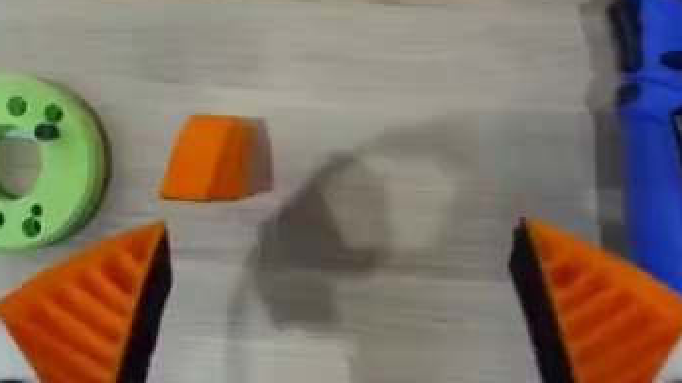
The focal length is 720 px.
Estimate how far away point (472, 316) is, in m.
0.368
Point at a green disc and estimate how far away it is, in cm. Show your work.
Pixel: (8, 105)
Edges: (13, 76), (13, 247)
Span in pixels = 247 − 76 = 171 px
Actual span ≈ 8.5 cm
Depth = focal length × actual span / span in pixels = 720 × 8.5 / 171 = 35.8 cm
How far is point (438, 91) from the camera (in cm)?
36.7
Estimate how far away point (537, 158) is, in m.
0.364
